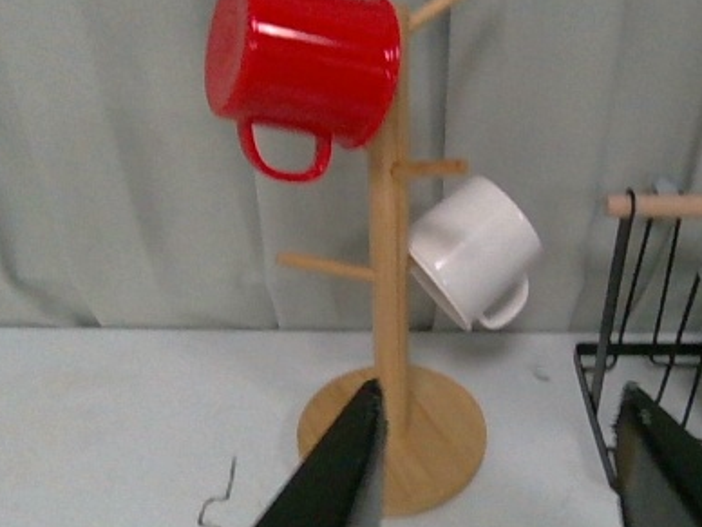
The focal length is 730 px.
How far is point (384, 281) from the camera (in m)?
0.41
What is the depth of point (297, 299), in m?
0.55
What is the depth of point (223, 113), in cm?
31.4
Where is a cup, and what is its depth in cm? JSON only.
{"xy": [476, 243], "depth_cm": 41.4}
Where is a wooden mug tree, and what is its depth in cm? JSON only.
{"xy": [435, 446], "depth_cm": 47.2}
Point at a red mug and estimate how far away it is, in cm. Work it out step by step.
Position in the image: (303, 57)
Edge pixels: (206, 63), (391, 98)
Span in the image = √((391 − 206)² + (98 − 63)²) = 188 px
True span ≈ 8.5 cm
Depth = focal length × true span / span in the image = 730 × 8.5 / 188 = 33.0 cm
